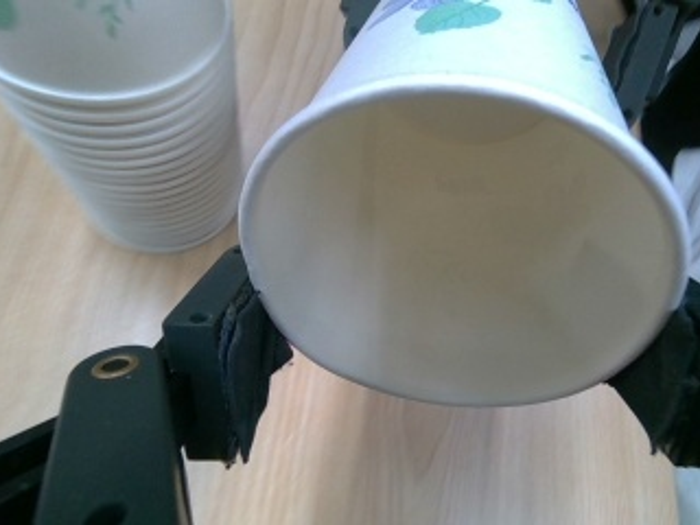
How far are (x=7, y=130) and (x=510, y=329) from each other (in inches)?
9.84

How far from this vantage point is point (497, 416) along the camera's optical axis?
21.4cm

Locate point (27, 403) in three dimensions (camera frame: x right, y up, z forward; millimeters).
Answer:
(-123, -54, 190)

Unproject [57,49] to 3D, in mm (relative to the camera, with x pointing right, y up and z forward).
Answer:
(-69, 51, 117)

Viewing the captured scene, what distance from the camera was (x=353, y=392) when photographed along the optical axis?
209 millimetres

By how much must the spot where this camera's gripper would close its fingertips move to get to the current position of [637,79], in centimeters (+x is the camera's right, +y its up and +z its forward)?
(6.2, 5.3, 1.5)

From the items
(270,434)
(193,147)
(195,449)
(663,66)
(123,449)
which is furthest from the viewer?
(270,434)

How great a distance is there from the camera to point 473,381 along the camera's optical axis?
87 mm

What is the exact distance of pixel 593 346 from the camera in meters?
0.077

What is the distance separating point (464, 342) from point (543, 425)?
15.7 cm

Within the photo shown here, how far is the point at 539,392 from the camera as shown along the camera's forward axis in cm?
8.2

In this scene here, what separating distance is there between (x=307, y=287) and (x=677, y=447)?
6.3 centimetres

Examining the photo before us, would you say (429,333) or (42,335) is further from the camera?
(42,335)

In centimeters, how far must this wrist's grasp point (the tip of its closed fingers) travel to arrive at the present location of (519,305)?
2.7

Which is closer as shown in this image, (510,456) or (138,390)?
(138,390)

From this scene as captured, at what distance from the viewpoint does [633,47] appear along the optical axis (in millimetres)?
124

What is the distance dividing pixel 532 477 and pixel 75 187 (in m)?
0.221

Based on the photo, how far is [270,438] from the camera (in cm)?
19.7

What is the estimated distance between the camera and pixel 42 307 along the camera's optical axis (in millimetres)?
205

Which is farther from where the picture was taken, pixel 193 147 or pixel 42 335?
pixel 42 335

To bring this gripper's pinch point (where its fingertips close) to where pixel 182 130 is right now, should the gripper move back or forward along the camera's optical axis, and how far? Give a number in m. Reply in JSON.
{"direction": "forward", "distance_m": 0.042}

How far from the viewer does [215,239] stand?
0.228 m

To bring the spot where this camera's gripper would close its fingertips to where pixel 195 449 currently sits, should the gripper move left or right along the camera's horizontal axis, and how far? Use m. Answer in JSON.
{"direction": "left", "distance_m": 0.042}

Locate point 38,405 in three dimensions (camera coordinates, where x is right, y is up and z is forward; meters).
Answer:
(-0.119, -0.055, 0.191)

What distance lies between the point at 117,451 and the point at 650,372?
0.246 feet

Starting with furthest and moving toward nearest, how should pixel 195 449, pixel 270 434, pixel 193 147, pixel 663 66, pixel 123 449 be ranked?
pixel 270 434
pixel 193 147
pixel 663 66
pixel 195 449
pixel 123 449

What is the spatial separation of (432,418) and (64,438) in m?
0.176
